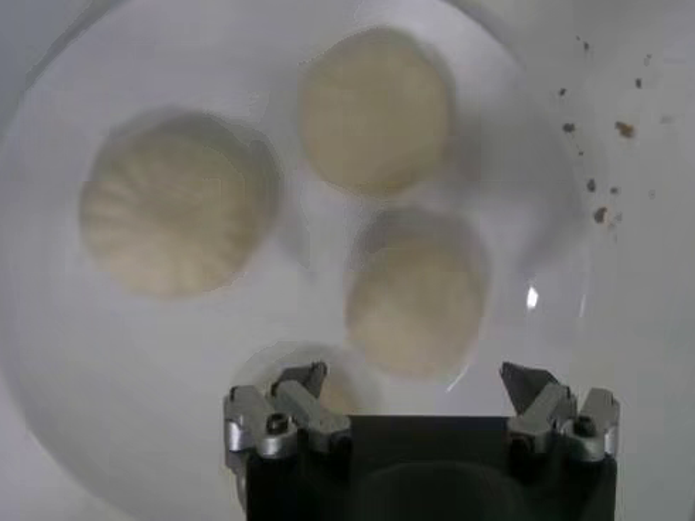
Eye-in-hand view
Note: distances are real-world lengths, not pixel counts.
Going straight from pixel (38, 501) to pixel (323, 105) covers twenty-seven centimetres.
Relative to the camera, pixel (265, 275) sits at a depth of twenty-seven centimetres.
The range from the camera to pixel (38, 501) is twenty-seven centimetres.
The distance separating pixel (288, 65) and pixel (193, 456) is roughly twenty-two centimetres.
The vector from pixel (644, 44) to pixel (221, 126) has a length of twenty-six centimetres.
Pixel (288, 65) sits twenty-four centimetres from the camera.
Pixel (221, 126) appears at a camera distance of twenty-five centimetres.
